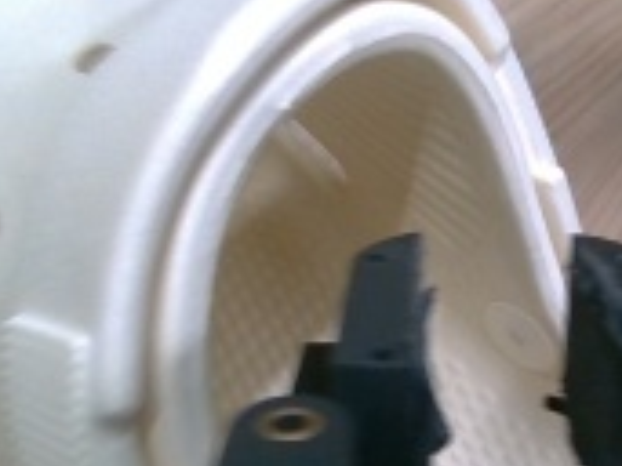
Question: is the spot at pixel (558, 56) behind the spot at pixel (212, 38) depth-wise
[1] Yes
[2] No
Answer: 1

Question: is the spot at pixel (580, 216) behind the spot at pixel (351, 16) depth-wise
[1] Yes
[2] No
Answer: 1

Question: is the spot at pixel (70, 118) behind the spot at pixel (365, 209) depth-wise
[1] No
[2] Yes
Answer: 1

